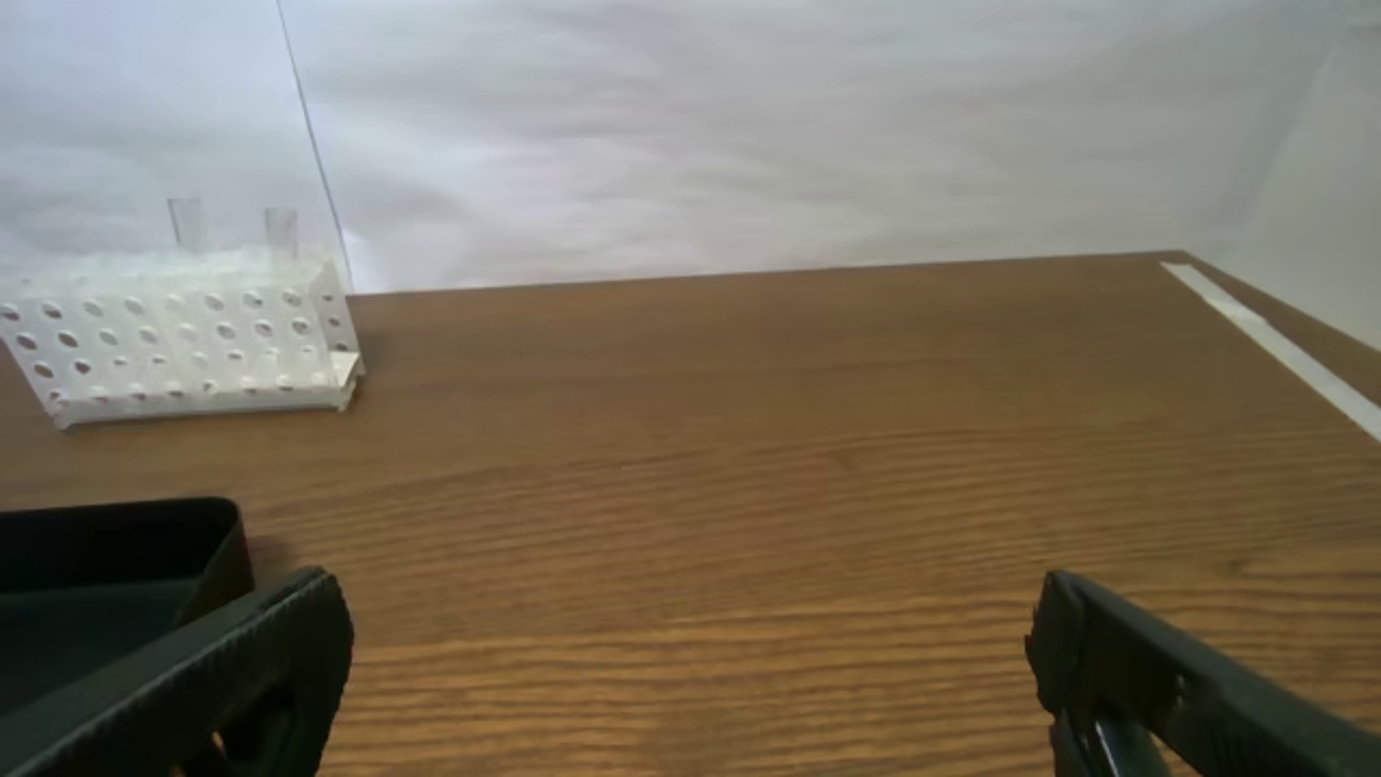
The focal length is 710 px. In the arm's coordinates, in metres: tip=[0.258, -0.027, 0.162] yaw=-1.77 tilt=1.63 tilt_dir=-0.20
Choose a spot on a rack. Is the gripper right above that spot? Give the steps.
Rack: pixel (184, 335)
Where the gripper would land: below the picture
Error right in the picture ≈ -0.325 m
Error up in the picture ≈ 0.288 m
Picture right, in the arm's axes = (cos(yaw), sin(yaw)) = (cos(-1.77), sin(-1.77)) = (-0.198, -0.980)
Picture up, in the arm's axes = (-sin(yaw), cos(yaw)) = (0.980, -0.198)
Move = error right · picture right + error up · picture up = -0.325 · (-0.198, -0.980) + 0.288 · (0.980, -0.198) = (0.347, 0.261) m
New position = tip + move = (0.258, -0.027) + (0.347, 0.261) = (0.605, 0.234) m
Length of the move = √(0.347² + 0.261²) = 0.434 m
Lined up (within 0.02 m)? 0.434 ≥ 0.02, so no
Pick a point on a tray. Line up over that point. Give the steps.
Tray: pixel (108, 562)
Where the gripper would land: below the picture
Error right in the picture ≈ -0.279 m
Error up in the picture ≈ 0.148 m
Picture right, in the arm's axes = (cos(yaw), sin(yaw)) = (cos(-1.77), sin(-1.77)) = (-0.198, -0.980)
Picture up, in the arm's axes = (-sin(yaw), cos(yaw)) = (0.980, -0.198)
Move = error right · picture right + error up · picture up = -0.279 · (-0.198, -0.980) + 0.148 · (0.980, -0.198) = (0.200, 0.244) m
New position = tip + move = (0.258, -0.027) + (0.200, 0.244) = (0.458, 0.217) m
Length of the move = √(0.200² + 0.244²) = 0.315 m
Lined up to begin with (within 0.02 m)? 0.315 ≥ 0.02, so no
